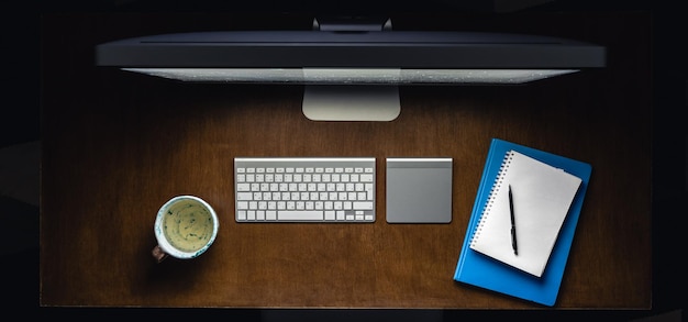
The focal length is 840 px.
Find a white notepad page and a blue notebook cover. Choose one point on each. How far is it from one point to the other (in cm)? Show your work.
White notepad page: at (530, 212), depth ≈ 156.5 cm
Blue notebook cover: at (500, 270), depth ≈ 157.5 cm
Offset across the image ≈ 12.3 cm
Depth offset = 157.5 - 156.5 = 1.0 cm
Total distance = √(offset across the image² + depth offset²) = √(12.3² + 1.0²) = 12.3 cm
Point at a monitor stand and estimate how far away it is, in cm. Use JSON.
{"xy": [351, 92], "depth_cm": 157.4}
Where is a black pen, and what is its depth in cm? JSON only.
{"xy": [512, 224], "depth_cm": 156.3}
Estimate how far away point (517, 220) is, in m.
1.565
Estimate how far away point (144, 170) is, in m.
1.602
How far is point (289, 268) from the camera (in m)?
1.594
